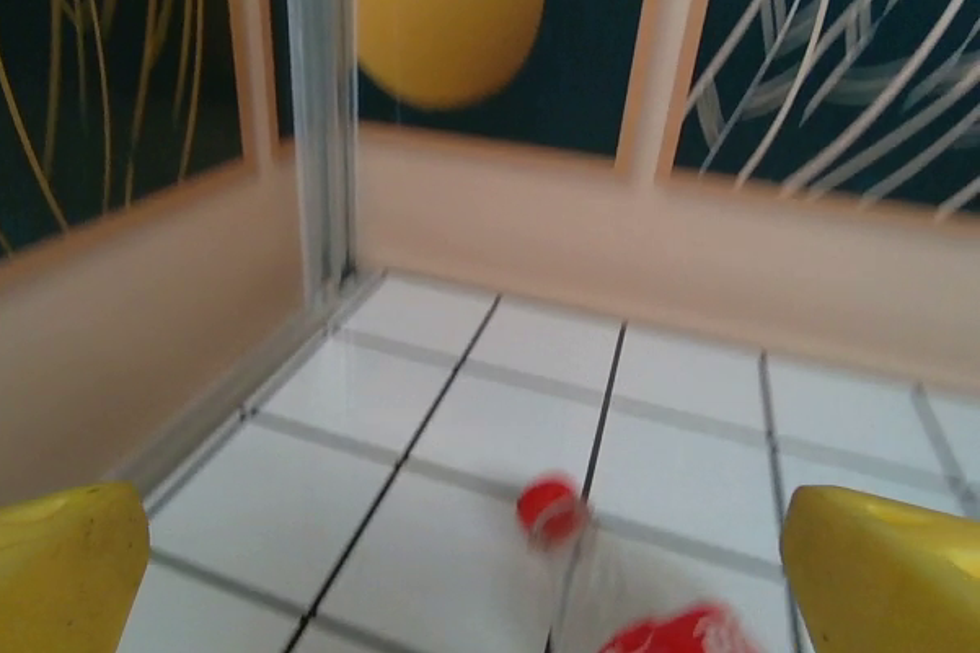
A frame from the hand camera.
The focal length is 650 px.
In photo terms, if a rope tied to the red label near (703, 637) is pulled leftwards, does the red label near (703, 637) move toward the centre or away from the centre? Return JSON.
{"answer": "toward the centre"}
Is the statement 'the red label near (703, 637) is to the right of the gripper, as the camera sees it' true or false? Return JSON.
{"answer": "true"}
